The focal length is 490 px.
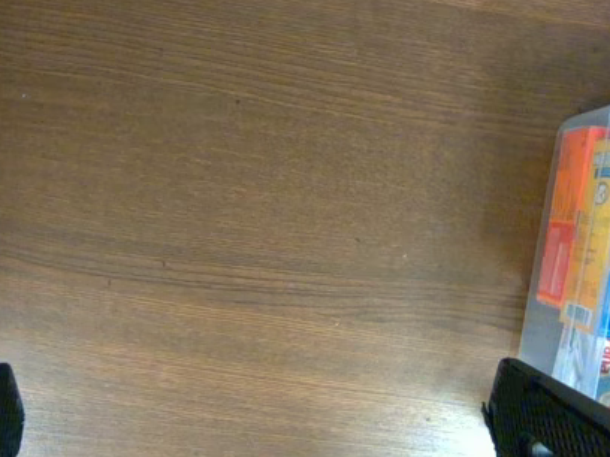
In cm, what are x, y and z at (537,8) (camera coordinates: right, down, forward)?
(19.7, -18.9, 42.6)

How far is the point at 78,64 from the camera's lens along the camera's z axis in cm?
38.7

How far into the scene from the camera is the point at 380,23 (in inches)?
16.22

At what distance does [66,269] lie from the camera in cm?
39.5

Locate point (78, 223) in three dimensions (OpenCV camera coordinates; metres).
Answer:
(-0.192, -0.004, 0.394)

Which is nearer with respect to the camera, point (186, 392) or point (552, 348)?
point (186, 392)

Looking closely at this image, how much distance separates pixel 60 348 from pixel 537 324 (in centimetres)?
41.3

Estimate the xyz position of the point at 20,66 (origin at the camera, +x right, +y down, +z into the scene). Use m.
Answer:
(-0.239, -0.136, 0.381)

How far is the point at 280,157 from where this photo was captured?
41.0 centimetres

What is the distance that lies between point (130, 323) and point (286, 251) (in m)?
0.146

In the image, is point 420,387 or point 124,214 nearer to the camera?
point 124,214

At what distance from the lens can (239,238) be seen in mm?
410

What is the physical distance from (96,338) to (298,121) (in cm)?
25.2

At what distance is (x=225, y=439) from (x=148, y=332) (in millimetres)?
115

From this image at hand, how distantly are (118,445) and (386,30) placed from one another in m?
0.424

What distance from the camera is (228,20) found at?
15.66 inches

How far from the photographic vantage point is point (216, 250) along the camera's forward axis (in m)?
0.408

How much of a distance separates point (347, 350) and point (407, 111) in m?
0.211

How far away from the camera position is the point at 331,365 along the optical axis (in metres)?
0.425

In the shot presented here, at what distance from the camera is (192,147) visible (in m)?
0.401

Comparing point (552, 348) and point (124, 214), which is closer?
point (124, 214)
